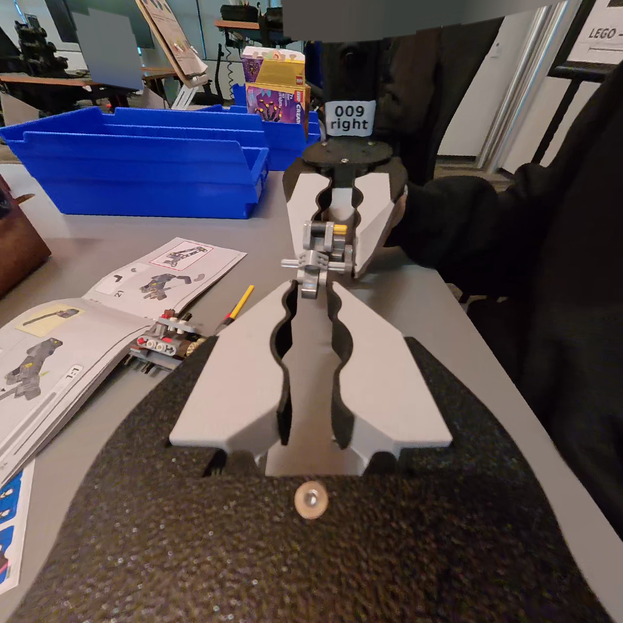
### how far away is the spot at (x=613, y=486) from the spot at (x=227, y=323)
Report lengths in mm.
around 257mm

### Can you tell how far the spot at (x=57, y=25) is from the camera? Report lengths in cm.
around 379.3cm

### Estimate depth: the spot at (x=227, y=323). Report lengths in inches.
around 8.3in

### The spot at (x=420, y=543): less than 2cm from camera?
no

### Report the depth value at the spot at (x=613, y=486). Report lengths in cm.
around 15.0cm

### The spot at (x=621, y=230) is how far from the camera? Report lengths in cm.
around 16.8cm

